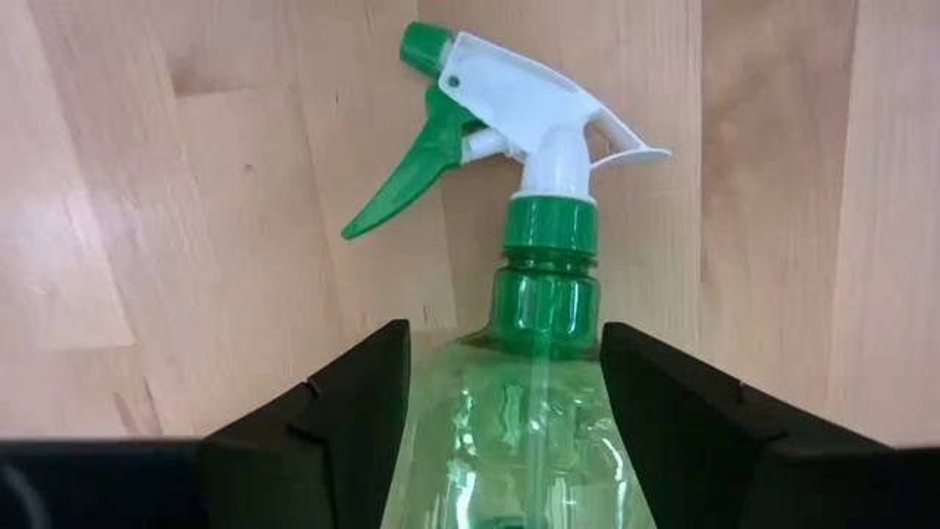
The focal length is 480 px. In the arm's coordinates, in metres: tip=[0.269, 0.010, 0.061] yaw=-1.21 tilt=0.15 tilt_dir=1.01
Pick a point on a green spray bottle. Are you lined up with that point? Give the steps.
Green spray bottle: pixel (535, 338)
Going straight down, the gripper lands at: (513, 323)
Gap right in the picture ≈ 0.005 m
Gap up in the picture ≈ -0.004 m
Picture right, in the arm's axes = (cos(yaw), sin(yaw)) = (cos(-1.21), sin(-1.21)) = (0.353, -0.936)
Picture up, in the arm's axes = (-sin(yaw), cos(yaw)) = (0.936, 0.353)
Move = gap right × picture right + gap up × picture up = 0.005 × (0.353, -0.936) + (-0.004) × (0.936, 0.353) = (-0.002, -0.006) m
Target = tip + move = (0.269, 0.010) + (-0.002, -0.006) = (0.267, 0.004) m
Distance to move = √((-0.002)² + (-0.006)²) = 0.006 m
Lined up (within 0.02 m)? 0.006 < 0.02, so yes
